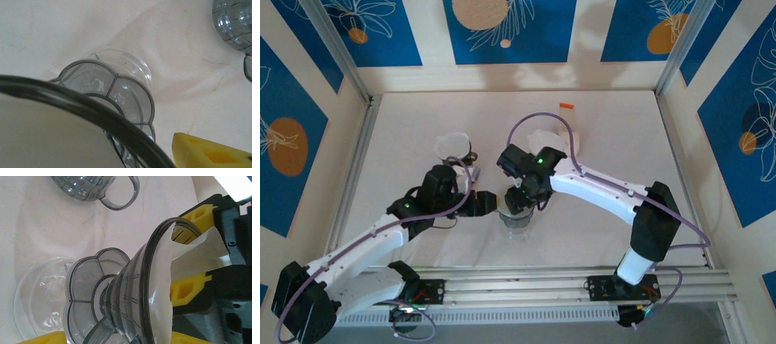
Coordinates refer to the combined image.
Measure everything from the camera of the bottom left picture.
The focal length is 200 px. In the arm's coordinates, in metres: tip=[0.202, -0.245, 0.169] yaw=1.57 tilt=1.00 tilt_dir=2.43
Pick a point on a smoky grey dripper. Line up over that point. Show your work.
Smoky grey dripper: at (142, 297)
Going straight down, the gripper lands at: (115, 341)
Gap right in the image ≈ 0.003 m
Gap up in the image ≈ 0.019 m
Image right, in the arm's axes = (cos(yaw), sin(yaw)) = (cos(1.57), sin(1.57)) = (0.001, 1.000)
Image up, in the arm's axes = (-sin(yaw), cos(yaw)) = (-1.000, 0.001)
Move = gap right × image right + gap up × image up = 0.003 × (0.001, 1.000) + 0.019 × (-1.000, 0.001) = (-0.019, 0.003) m
New position = tip + move = (0.202, -0.245) + (-0.019, 0.003) = (0.183, -0.242) m
Length of the move = √((-0.019)² + 0.003²) = 0.019 m
Lined up already (within 0.02 m)? 0.019 < 0.02, so yes
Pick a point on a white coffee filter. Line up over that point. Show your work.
White coffee filter: at (188, 261)
Going straight down, the gripper lands at: (115, 341)
Gap right in the image ≈ 0.046 m
Gap up in the image ≈ 0.043 m
Image right, in the arm's axes = (cos(yaw), sin(yaw)) = (cos(1.57), sin(1.57)) = (0.001, 1.000)
Image up, in the arm's axes = (-sin(yaw), cos(yaw)) = (-1.000, 0.001)
Move = gap right × image right + gap up × image up = 0.046 × (0.001, 1.000) + 0.043 × (-1.000, 0.001) = (-0.043, 0.046) m
New position = tip + move = (0.202, -0.245) + (-0.043, 0.046) = (0.159, -0.199) m
Length of the move = √((-0.043)² + 0.046²) = 0.063 m
Lined up already (within 0.02 m)? 0.063 ≥ 0.02, so no
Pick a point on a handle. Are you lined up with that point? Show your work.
Handle: at (136, 183)
Going straight down, the gripper lands at: (115, 341)
Gap right in the image ≈ 0.105 m
Gap up in the image ≈ 0.172 m
Image right, in the arm's axes = (cos(yaw), sin(yaw)) = (cos(1.57), sin(1.57)) = (0.001, 1.000)
Image up, in the arm's axes = (-sin(yaw), cos(yaw)) = (-1.000, 0.001)
Move = gap right × image right + gap up × image up = 0.105 × (0.001, 1.000) + 0.172 × (-1.000, 0.001) = (-0.172, 0.105) m
New position = tip + move = (0.202, -0.245) + (-0.172, 0.105) = (0.030, -0.140) m
Length of the move = √((-0.172)² + 0.105²) = 0.202 m
Lined up (within 0.02 m)? 0.202 ≥ 0.02, so no
